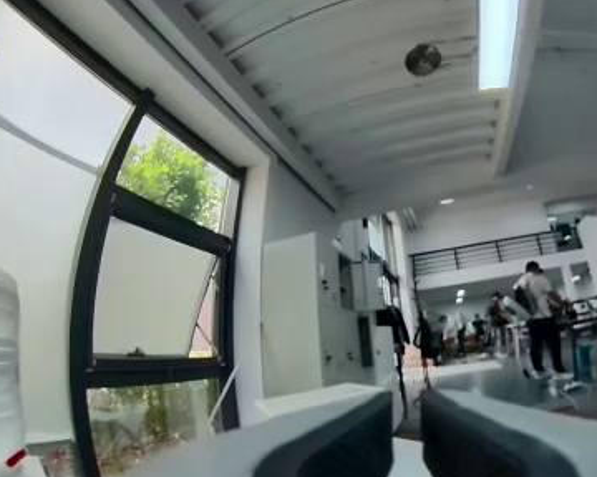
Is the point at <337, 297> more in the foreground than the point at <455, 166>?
Yes.
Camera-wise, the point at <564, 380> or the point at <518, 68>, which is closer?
Of the two, the point at <564, 380> and the point at <518, 68>, the one nearest the camera is the point at <518, 68>.
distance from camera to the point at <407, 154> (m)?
The camera depth at the point at <407, 154> is 2.22 m.
